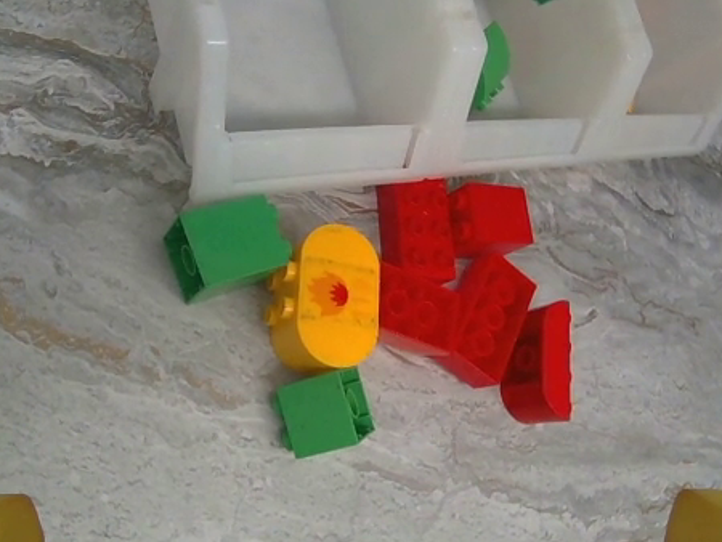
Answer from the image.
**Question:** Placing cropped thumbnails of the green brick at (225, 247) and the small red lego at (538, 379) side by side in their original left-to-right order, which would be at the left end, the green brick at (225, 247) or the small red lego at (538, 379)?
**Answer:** the green brick

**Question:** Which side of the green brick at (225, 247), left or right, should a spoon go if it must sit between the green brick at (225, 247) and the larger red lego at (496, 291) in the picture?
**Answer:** right

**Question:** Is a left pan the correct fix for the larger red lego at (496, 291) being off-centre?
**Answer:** no

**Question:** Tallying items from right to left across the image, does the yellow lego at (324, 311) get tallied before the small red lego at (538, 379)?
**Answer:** no

